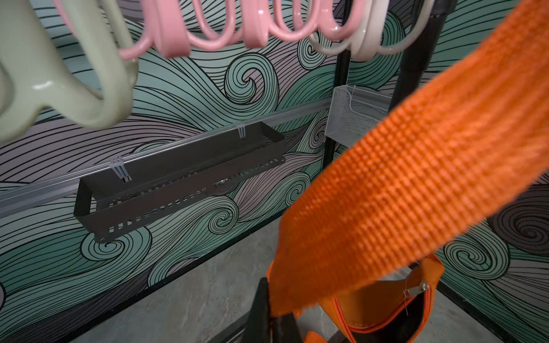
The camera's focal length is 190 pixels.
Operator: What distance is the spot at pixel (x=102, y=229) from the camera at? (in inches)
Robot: 12.3 inches
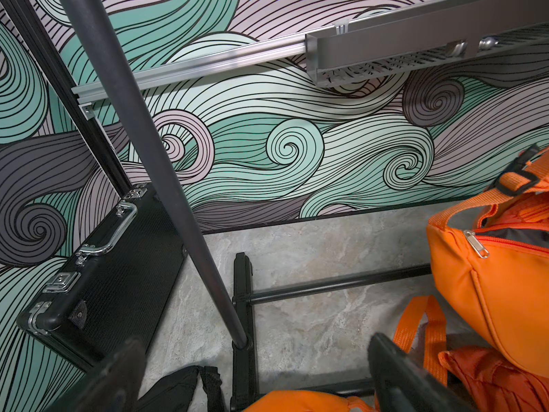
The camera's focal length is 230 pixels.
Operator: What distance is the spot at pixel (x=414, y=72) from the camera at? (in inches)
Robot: 19.4 inches
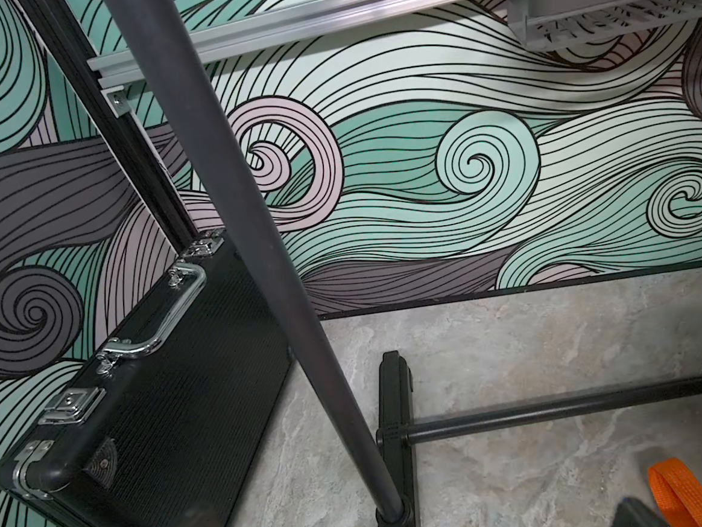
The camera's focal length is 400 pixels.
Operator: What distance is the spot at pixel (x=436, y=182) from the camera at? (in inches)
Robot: 22.2 inches
